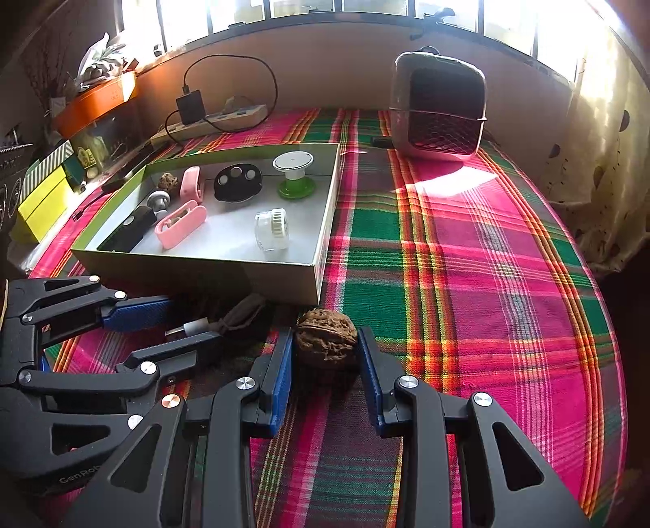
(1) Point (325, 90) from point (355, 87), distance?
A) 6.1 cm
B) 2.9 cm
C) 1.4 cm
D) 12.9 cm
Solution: A) 6.1 cm
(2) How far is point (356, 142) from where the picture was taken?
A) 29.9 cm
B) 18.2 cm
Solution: A) 29.9 cm
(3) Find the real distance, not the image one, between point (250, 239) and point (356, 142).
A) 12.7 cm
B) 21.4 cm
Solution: B) 21.4 cm
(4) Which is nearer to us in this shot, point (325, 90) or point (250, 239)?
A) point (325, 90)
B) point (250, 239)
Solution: B) point (250, 239)
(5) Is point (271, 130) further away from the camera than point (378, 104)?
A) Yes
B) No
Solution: B) No
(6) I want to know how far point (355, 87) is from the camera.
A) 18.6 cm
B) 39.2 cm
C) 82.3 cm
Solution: B) 39.2 cm
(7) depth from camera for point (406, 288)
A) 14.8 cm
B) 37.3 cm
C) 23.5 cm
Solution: A) 14.8 cm
